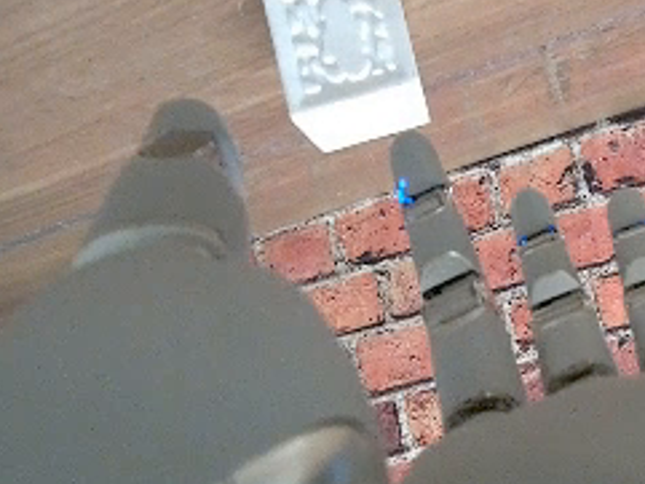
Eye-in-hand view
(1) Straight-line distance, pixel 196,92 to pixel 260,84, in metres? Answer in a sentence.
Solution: I'd say 0.032 m.
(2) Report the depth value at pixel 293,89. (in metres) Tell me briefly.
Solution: Looks like 0.253 m.
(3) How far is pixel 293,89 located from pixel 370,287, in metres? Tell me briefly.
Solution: Looks like 0.472 m.
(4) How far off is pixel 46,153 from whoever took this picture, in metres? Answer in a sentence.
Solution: Pixel 46,153 sits about 0.396 m away.
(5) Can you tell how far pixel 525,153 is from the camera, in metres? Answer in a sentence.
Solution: That's 0.625 m.
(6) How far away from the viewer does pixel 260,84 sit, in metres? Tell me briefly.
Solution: 0.353 m, roughly.
